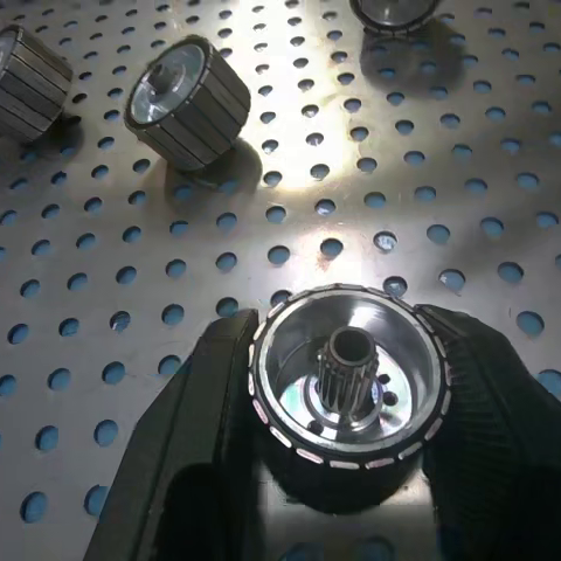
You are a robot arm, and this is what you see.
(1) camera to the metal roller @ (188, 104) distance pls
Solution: Roughly 13.2 cm from the viewpoint.
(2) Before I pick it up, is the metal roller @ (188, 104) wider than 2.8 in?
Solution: Nope
